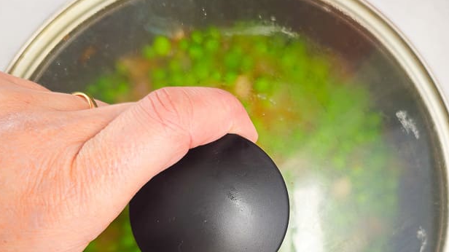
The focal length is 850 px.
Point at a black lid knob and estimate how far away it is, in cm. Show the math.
Location: (212, 214)
Endpoints: (142, 251), (280, 178)
Size in pixels = √((280 − 142)² + (251 − 178)²) = 156 px
True size ≈ 5.7 cm
Depth = focal length × true size ÷ size in pixels = 850 × 5.7 ÷ 156 = 31.1 cm
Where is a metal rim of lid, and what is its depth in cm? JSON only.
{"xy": [444, 250], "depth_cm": 34.9}
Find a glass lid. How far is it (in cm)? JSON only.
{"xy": [334, 183], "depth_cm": 34.4}
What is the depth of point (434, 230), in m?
0.351
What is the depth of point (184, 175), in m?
0.308
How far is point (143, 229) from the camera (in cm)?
31.2
